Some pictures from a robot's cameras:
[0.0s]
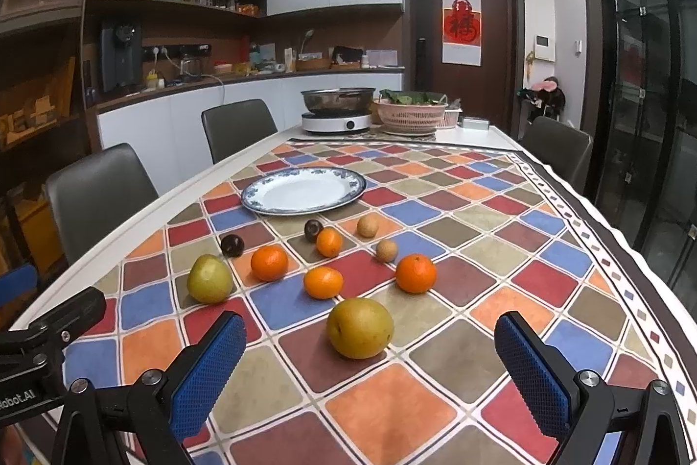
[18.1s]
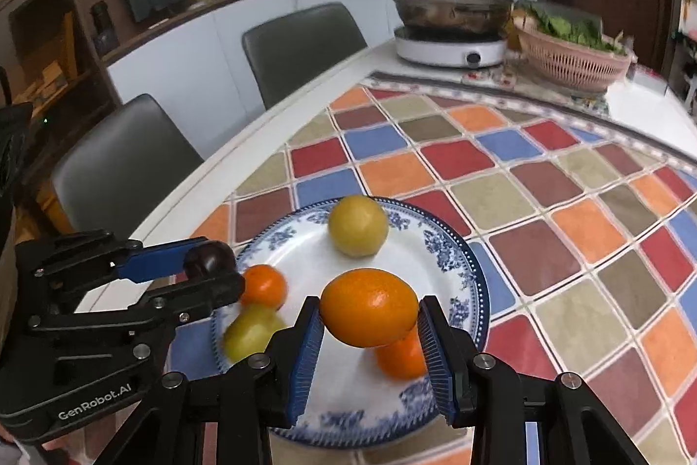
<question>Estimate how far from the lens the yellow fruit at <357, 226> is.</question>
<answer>around 22.6 centimetres</answer>
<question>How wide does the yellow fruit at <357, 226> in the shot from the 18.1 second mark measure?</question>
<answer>around 4.8 centimetres</answer>
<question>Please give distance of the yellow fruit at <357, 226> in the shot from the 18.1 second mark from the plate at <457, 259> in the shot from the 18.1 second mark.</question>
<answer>around 8.0 centimetres</answer>
